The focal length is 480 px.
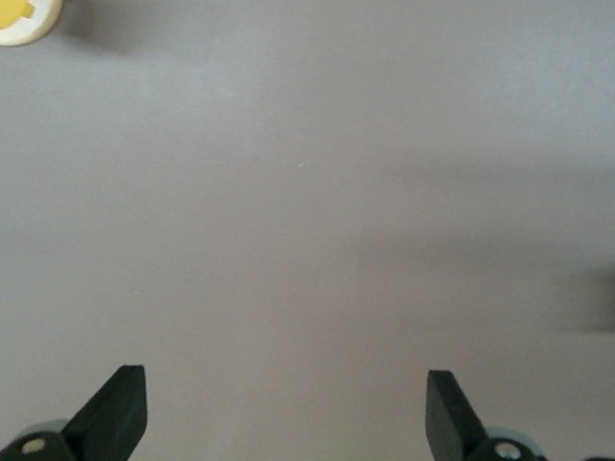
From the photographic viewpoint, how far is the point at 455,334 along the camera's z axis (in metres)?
0.623

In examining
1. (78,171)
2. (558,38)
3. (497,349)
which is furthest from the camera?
(497,349)

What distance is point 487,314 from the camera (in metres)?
0.616

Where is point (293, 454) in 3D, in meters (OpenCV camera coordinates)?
(-0.019, 0.311, 0.672)

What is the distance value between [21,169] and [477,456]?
62.8 cm

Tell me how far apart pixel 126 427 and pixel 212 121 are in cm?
46.9

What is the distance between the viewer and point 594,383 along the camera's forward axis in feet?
2.087

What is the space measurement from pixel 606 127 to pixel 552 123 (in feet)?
0.216

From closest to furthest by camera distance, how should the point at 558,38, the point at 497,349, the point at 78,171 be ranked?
the point at 558,38 → the point at 78,171 → the point at 497,349

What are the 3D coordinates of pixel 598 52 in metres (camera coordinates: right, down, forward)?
(0.337, -0.206, 0.536)

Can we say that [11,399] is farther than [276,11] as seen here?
Yes

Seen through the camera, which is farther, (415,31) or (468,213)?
(468,213)

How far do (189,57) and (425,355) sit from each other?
476mm

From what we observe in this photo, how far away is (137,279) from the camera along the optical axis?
61.5 cm

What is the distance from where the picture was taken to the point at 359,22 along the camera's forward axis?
535 mm

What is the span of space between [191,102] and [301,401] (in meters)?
0.412

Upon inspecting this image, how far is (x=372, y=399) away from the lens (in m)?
0.649

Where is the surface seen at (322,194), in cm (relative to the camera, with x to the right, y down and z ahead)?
(1.8, -4.5, 58.3)

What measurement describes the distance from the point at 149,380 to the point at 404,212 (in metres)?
0.405

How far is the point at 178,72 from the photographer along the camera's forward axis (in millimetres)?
553

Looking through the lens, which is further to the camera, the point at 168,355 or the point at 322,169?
the point at 168,355

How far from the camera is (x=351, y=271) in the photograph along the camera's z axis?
0.606 meters

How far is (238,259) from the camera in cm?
60.6
